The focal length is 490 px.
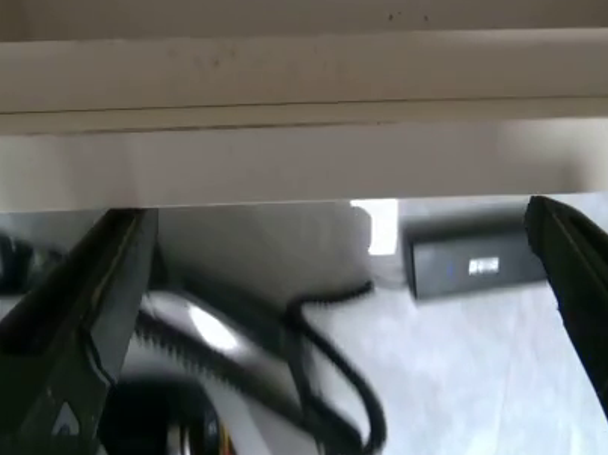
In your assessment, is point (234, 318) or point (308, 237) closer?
point (234, 318)

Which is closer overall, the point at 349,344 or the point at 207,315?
the point at 207,315

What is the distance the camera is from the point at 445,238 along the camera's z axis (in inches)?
26.83

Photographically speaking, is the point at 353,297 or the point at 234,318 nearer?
the point at 234,318

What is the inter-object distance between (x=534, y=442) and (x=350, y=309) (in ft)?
1.58

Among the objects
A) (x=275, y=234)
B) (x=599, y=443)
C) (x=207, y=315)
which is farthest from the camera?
(x=599, y=443)

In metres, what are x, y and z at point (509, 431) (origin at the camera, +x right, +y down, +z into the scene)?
(0.377, 0.377, 0.904)

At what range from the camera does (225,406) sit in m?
0.51

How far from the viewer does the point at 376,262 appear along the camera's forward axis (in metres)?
0.70

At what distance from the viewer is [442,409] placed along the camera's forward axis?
34.26 inches

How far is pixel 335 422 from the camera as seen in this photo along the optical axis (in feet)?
1.84

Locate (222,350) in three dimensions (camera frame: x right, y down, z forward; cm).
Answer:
(-7.9, 11.9, 47.9)

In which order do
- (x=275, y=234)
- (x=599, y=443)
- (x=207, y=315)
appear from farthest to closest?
1. (x=599, y=443)
2. (x=275, y=234)
3. (x=207, y=315)

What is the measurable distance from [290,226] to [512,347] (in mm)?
443

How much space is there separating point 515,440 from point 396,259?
0.49 metres

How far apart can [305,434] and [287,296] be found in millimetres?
220

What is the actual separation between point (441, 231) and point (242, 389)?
1.152 ft

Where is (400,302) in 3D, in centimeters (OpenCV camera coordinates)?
(14.7, 11.5, 75.6)

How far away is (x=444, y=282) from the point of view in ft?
2.35

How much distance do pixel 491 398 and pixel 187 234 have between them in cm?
60.0

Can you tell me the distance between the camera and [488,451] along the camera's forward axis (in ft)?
3.03

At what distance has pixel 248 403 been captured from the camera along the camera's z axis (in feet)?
1.67

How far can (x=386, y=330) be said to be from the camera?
787mm
